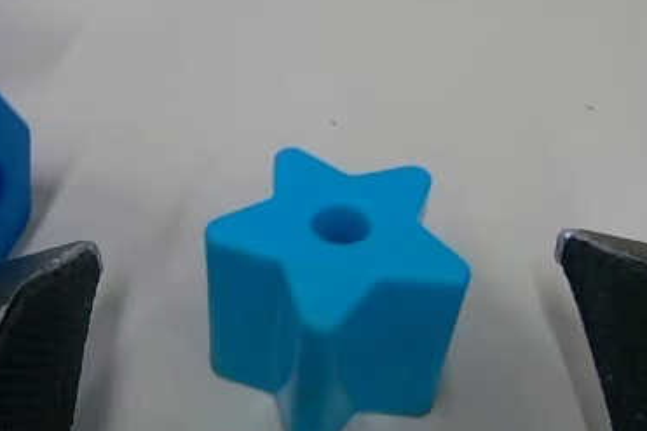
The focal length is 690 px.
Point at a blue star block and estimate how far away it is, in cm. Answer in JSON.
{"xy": [333, 301], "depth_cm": 8.6}
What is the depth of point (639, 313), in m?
0.081
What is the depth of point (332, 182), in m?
0.104
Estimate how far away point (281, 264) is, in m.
0.091
